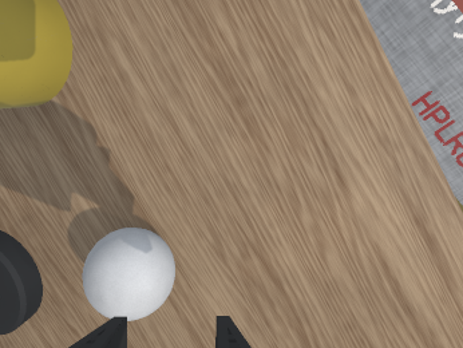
The ball at x=129, y=273 lies to the gripper's left.
The hand-frame displacement from the fingertips to the spot at pixel x=60, y=107 is 9.2 centimetres left, 10.7 centimetres up and 10.6 centimetres forward.
The lateral and vertical move bringing the gripper in line with the spot at pixel x=430, y=238 is 13.7 centimetres right and 2.5 centimetres up.
The spot at pixel x=68, y=228 is located 16.4 centimetres from the end effector's fingertips.
Along the gripper's pointing direction, the ball at x=129, y=273 lies ahead of the fingertips by 6.2 centimetres.
